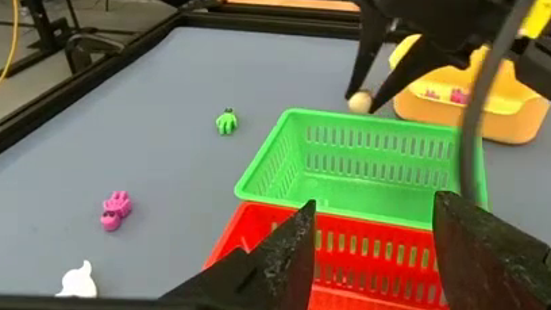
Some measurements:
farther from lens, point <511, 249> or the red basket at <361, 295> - the red basket at <361, 295>
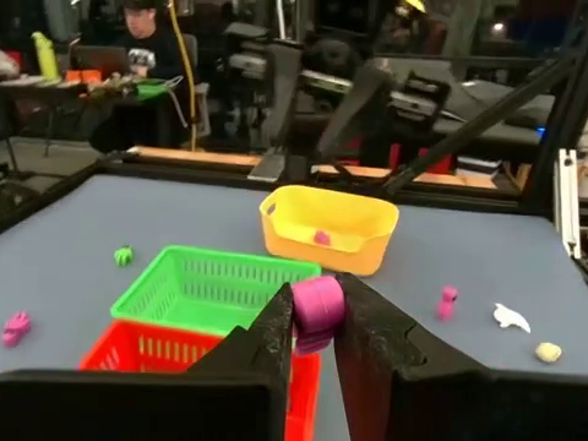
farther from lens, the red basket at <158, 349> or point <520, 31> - point <520, 31>
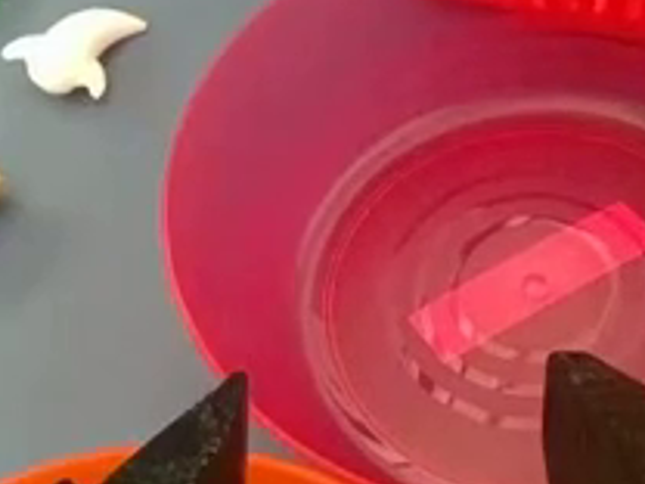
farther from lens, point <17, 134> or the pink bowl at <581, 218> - point <17, 134>
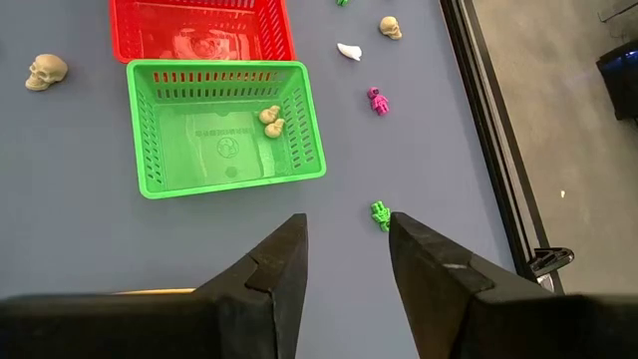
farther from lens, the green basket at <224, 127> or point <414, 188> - point <414, 188>
